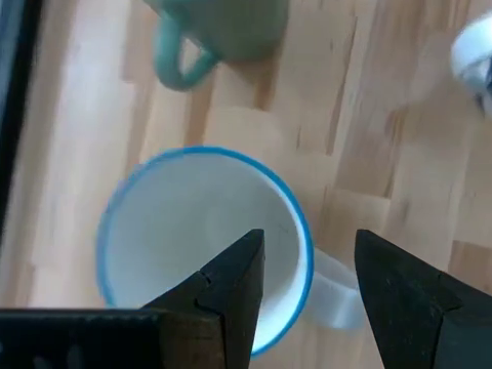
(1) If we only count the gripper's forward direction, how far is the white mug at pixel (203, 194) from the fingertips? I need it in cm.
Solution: 3.4
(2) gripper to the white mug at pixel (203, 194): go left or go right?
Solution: left
